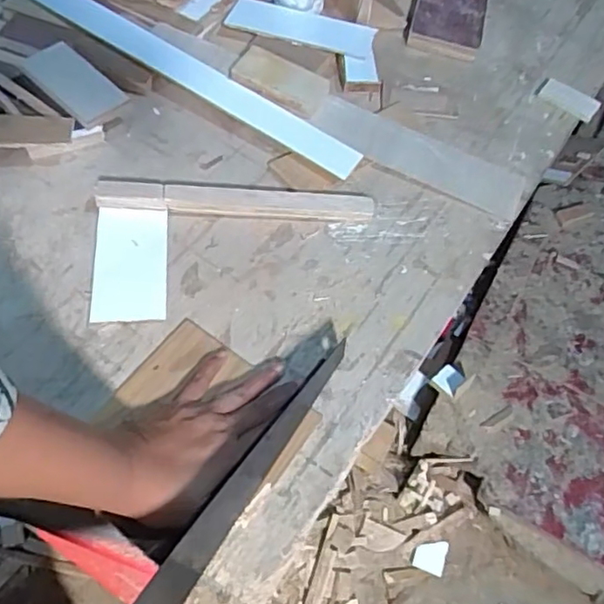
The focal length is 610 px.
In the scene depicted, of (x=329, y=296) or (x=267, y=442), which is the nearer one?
(x=267, y=442)

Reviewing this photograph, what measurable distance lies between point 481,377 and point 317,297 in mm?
707

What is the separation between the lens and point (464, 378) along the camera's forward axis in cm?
114.9

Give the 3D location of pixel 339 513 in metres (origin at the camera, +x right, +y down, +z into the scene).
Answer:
(0.068, 0.383, 1.095)

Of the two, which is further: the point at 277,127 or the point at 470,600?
the point at 470,600

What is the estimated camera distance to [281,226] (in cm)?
60.3

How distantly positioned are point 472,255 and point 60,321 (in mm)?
396

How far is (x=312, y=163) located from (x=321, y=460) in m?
0.31

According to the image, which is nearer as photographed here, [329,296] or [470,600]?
[329,296]

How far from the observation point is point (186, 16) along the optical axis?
0.73 meters

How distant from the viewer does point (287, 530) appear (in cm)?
46.0

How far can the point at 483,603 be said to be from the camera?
1070 millimetres

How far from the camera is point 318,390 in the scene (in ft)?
1.69

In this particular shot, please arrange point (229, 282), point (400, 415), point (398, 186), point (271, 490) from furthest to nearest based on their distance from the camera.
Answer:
point (400, 415) > point (398, 186) > point (229, 282) > point (271, 490)

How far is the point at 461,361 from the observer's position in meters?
1.20

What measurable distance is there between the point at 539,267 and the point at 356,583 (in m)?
0.77

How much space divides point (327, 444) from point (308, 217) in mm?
230

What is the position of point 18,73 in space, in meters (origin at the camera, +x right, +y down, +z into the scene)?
(-0.303, -0.244, 0.652)

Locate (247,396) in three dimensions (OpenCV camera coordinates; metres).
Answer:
(-0.044, 0.076, 0.492)

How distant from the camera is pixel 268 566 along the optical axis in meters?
0.45

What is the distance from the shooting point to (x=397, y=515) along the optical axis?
3.665ft

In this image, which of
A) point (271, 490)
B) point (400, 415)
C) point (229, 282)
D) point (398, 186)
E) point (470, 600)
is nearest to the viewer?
point (271, 490)

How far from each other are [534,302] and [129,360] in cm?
100.8
